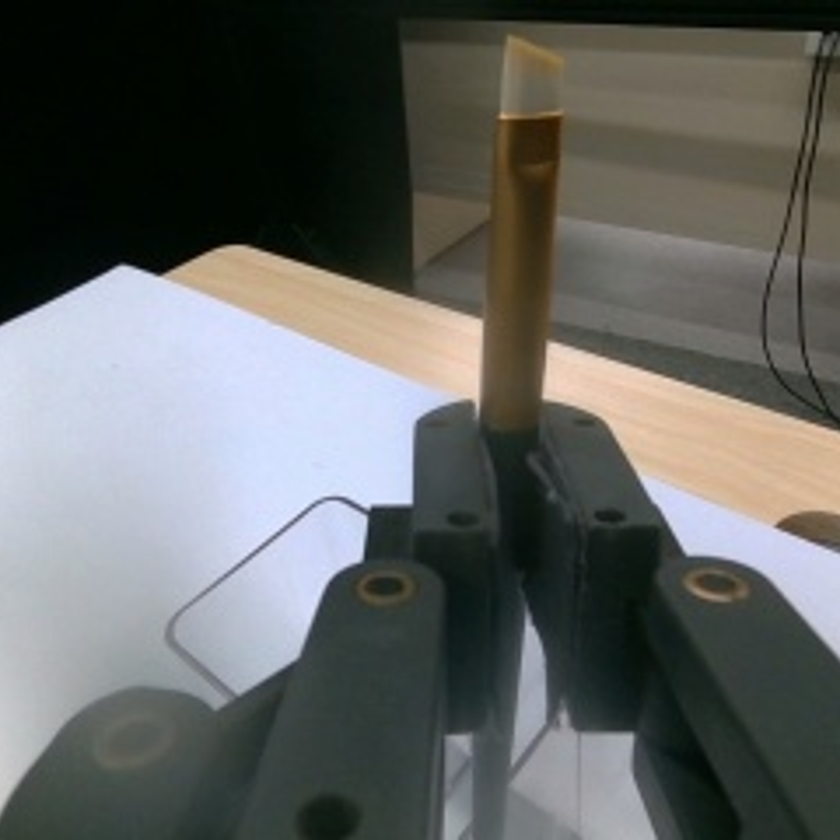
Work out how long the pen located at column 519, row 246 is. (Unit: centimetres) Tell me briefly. around 4.6 centimetres
